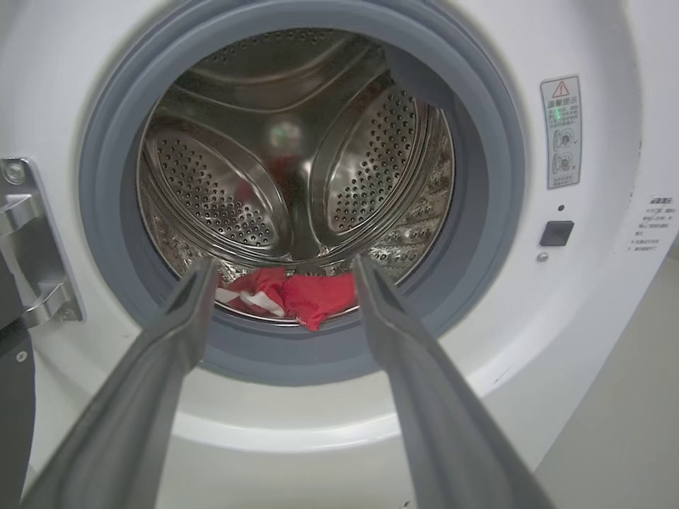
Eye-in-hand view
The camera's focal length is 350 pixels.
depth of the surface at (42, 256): 24.2 cm.
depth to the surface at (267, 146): 60.5 cm.
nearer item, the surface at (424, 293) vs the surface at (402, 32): The surface at (402, 32).
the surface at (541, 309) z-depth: 35.0 cm.
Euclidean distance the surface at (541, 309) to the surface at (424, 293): 10.5 cm.
